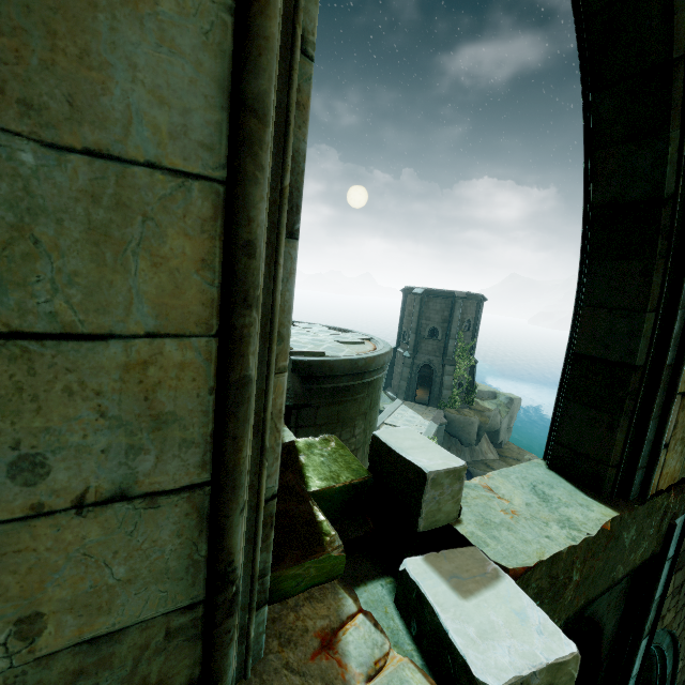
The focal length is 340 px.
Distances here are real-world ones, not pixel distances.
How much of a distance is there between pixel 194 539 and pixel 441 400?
94.9 ft

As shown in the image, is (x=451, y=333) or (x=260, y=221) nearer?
(x=260, y=221)

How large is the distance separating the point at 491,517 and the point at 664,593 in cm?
313

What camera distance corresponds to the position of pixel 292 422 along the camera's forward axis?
625cm

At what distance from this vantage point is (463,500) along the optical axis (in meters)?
2.68

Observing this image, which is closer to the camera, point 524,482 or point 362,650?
point 362,650

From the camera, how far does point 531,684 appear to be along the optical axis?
1385 mm

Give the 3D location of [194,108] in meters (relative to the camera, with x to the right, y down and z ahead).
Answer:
(-0.31, -0.49, 0.72)

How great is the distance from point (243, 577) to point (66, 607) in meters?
0.53

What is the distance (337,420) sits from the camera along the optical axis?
22.1 ft

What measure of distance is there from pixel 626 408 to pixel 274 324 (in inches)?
124

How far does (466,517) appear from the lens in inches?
97.0

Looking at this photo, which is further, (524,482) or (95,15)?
(524,482)

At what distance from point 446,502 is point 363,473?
61 centimetres

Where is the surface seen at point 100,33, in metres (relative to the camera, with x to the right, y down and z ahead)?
(-0.45, -0.57, 0.63)

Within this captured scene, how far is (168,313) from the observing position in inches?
30.6

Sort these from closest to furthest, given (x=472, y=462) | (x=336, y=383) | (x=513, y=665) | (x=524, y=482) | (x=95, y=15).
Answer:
(x=95, y=15) → (x=513, y=665) → (x=524, y=482) → (x=336, y=383) → (x=472, y=462)

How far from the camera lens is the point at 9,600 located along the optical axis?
2.40ft

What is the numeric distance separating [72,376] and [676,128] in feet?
11.6

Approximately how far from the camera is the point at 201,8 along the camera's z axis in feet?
2.29

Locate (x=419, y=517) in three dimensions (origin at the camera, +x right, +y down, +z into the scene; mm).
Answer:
(470, 1075, 2104)

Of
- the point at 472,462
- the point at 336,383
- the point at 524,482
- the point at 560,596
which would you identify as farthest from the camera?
the point at 472,462

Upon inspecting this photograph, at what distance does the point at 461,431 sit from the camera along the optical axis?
27.1 m
